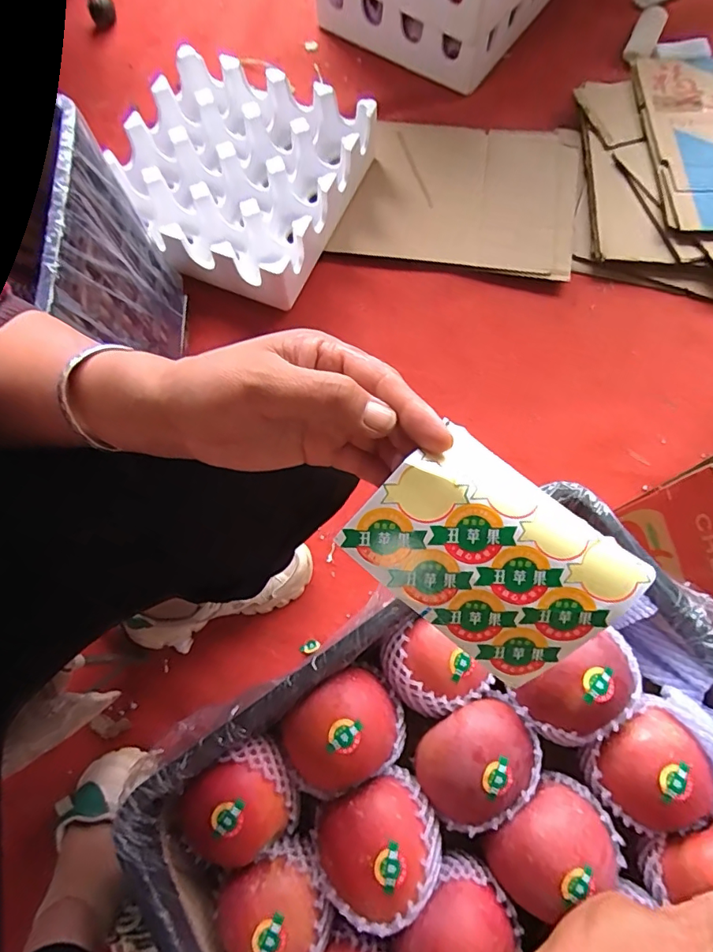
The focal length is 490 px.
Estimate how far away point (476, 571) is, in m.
0.211
